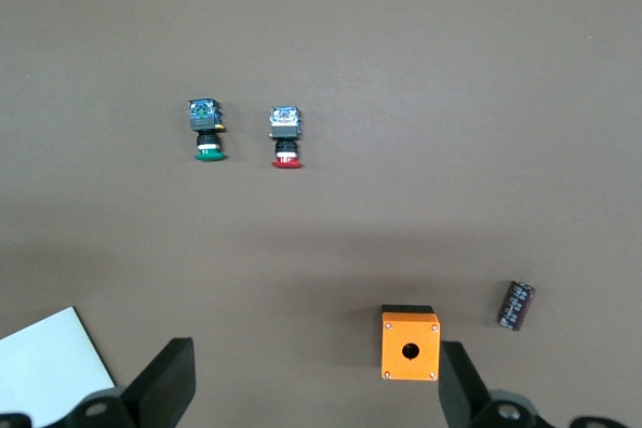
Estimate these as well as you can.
What advance is still needed to bring the fingertips level with the orange box seen at (412, 330)?
A. 0.35 metres
B. 0.68 metres

A.

Which side would I find the orange box seen at (412, 330) on relative to my fingers, left or right?
A. right
B. left

A.

